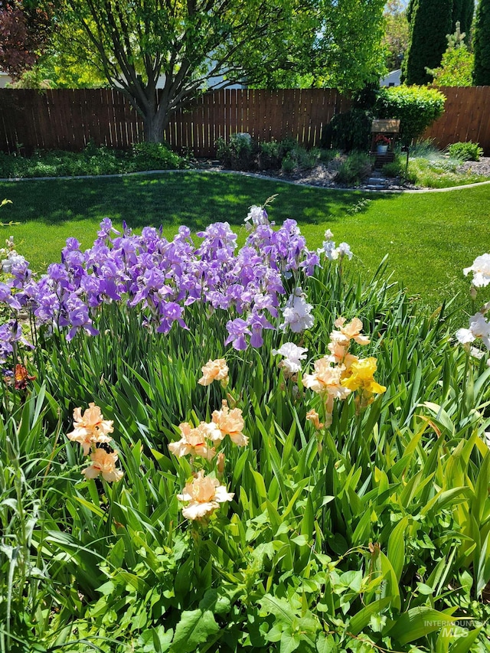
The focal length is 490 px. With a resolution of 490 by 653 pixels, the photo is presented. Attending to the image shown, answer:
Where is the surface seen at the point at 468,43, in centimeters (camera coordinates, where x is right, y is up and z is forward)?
(1051, 1334, 2292)

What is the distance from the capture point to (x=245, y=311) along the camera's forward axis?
233 centimetres

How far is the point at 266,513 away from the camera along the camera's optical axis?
4.55 ft

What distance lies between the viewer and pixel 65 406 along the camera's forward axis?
214 centimetres

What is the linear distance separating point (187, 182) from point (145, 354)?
296 inches

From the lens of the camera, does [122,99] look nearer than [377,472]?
No

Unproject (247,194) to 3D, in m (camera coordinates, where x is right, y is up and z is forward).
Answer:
(0.05, 2.28, 8.44)

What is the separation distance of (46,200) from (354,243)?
516 cm

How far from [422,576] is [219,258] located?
170 cm

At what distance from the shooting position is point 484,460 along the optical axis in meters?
1.58

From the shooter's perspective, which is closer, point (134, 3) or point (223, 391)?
point (223, 391)

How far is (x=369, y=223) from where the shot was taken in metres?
6.89

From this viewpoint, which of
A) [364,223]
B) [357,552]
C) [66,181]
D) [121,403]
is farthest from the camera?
[66,181]

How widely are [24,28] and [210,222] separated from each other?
7.43 meters

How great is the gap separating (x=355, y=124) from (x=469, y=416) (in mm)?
10833

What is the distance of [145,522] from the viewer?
1411mm

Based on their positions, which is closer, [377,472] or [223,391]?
[377,472]

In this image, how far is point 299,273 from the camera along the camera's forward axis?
3.07 m

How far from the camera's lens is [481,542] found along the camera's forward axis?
1457 millimetres

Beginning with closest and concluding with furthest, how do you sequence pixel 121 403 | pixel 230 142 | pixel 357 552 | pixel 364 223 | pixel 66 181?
pixel 357 552 → pixel 121 403 → pixel 364 223 → pixel 66 181 → pixel 230 142

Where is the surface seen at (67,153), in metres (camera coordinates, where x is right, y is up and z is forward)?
(-4.31, 4.20, 11.83)

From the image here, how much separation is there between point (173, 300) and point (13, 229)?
490 centimetres

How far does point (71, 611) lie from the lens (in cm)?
134
